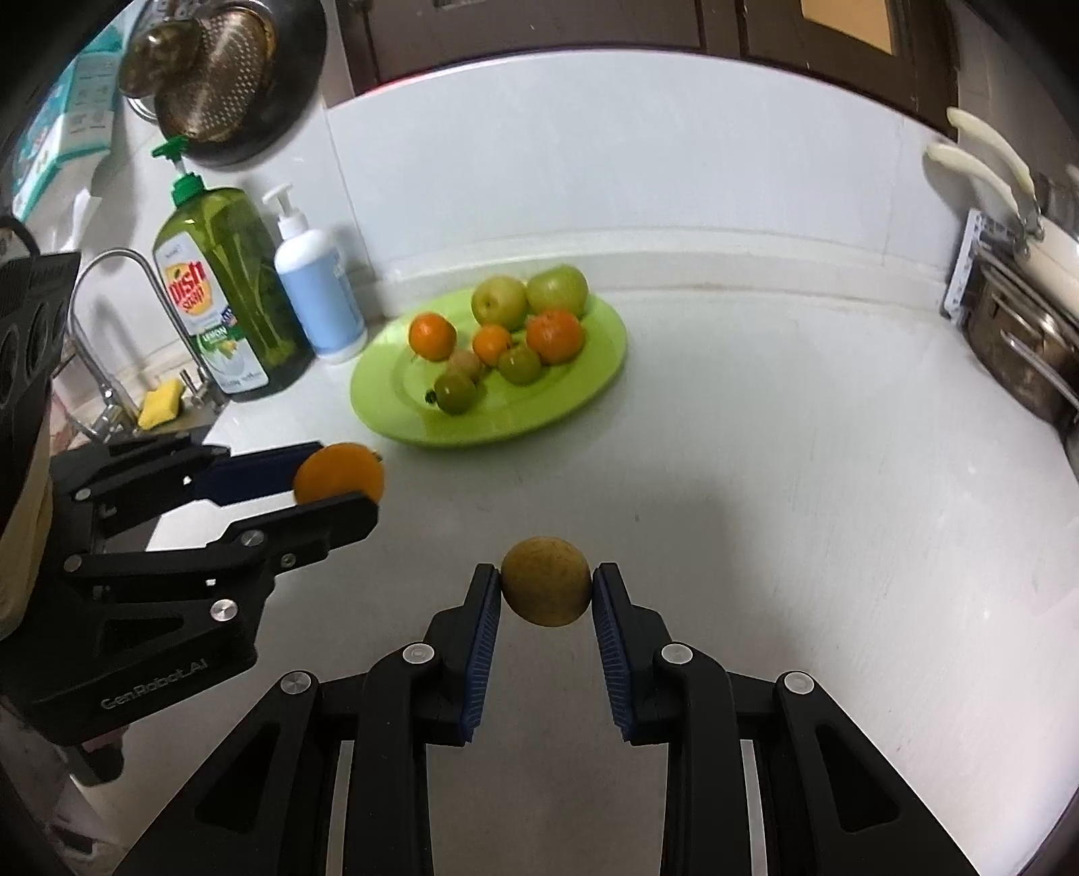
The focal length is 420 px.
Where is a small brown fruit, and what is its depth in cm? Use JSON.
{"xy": [545, 573], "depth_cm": 11.3}
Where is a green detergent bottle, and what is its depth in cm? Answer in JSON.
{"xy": [226, 321], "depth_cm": 28.3}
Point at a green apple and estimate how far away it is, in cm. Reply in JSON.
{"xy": [500, 302], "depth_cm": 31.8}
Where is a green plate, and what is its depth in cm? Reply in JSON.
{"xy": [391, 378], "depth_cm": 31.7}
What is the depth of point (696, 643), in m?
0.17
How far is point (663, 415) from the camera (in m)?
0.27
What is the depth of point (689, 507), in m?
0.22
